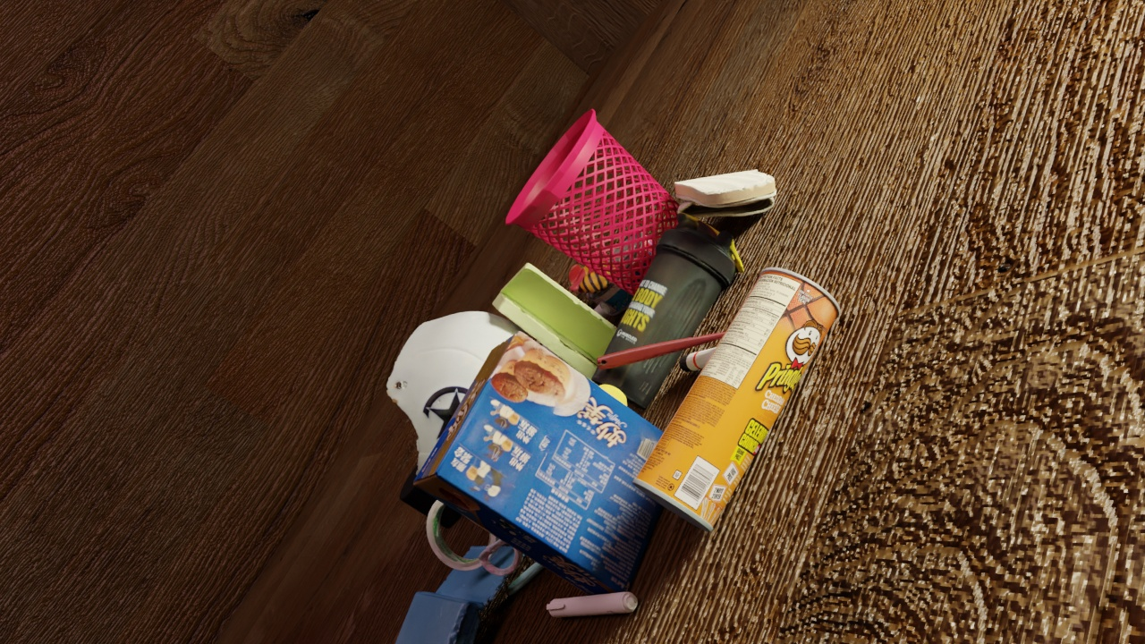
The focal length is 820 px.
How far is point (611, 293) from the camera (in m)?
1.216
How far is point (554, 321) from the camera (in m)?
1.007
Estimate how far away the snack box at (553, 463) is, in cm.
75.2
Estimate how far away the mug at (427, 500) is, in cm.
126.4
